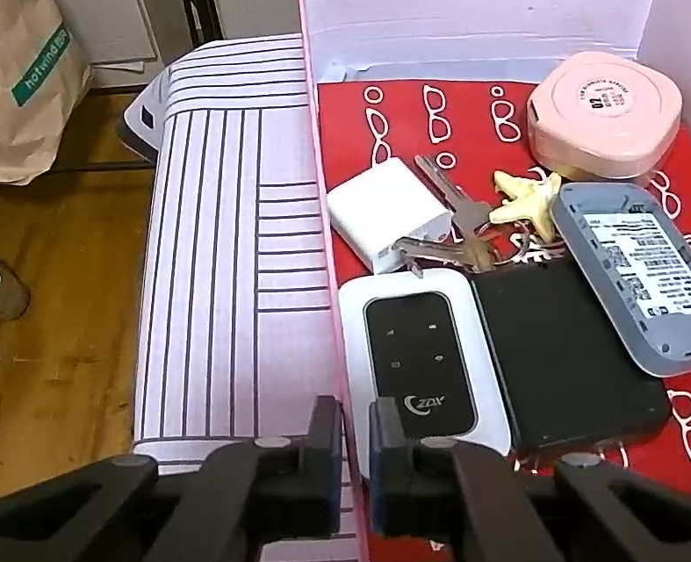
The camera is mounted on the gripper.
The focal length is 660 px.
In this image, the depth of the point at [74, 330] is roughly 1072 mm.
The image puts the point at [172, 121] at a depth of 368 mm.
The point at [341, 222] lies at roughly 287 mm from the camera.
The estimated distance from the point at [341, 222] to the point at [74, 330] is 923 mm.
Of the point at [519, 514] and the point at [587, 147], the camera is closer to the point at [519, 514].
